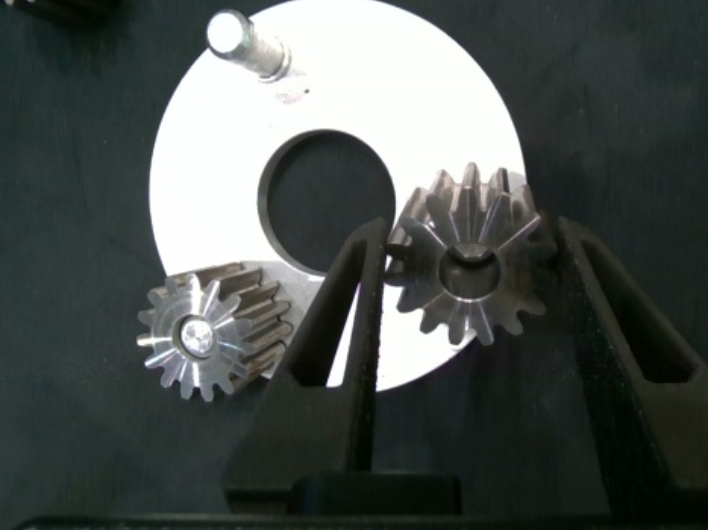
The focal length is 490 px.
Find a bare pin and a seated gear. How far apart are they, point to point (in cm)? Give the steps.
Bare pin: at (235, 40), depth ~ 14.1 cm
Seated gear: at (211, 333), depth ~ 15.5 cm
Gap in the image plane ~ 8.8 cm
Depth gap = 15.5 - 14.1 = 1.4 cm
Total distance = sqrt(gap in the image plane**2 + depth gap**2) = sqrt(8.8**2 + 1.4**2) = 8.9 cm
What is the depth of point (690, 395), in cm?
7.5
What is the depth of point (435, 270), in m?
0.123
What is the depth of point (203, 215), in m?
0.179
